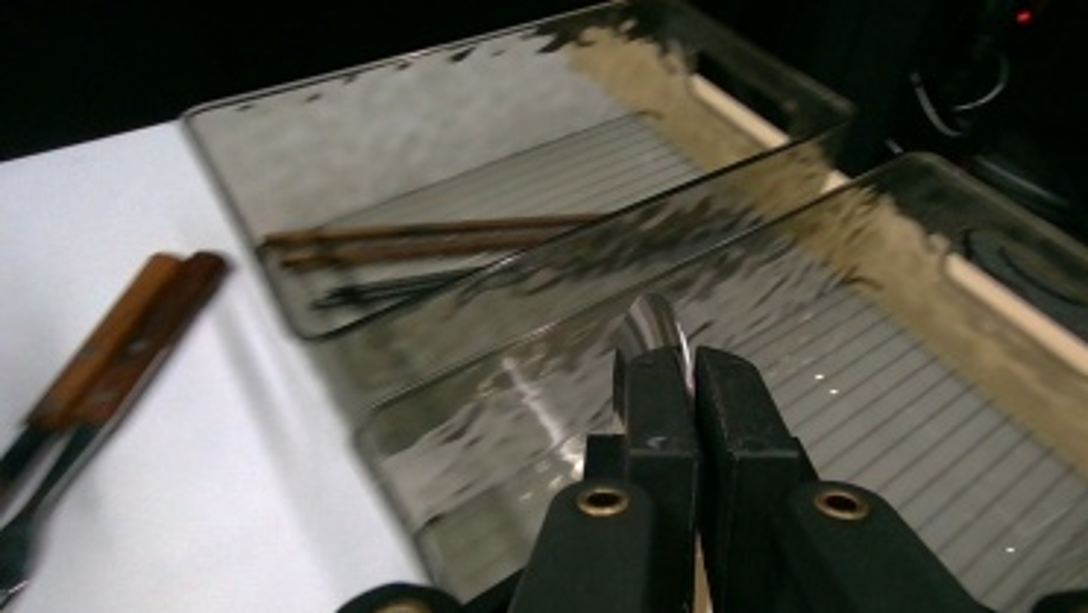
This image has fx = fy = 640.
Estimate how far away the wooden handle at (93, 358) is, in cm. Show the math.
Real size ≈ 9.2 cm
Edges: (42, 427), (170, 256)
Size in the image = sqrt((170 - 42)^2 + (427 - 256)^2) = 214 px
Distance from the camera = focal length * real size / size in the image = 640 * 9.2 / 214 = 27.5 cm
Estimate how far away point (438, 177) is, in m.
0.36
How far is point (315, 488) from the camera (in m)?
0.25
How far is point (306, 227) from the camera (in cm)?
33.5
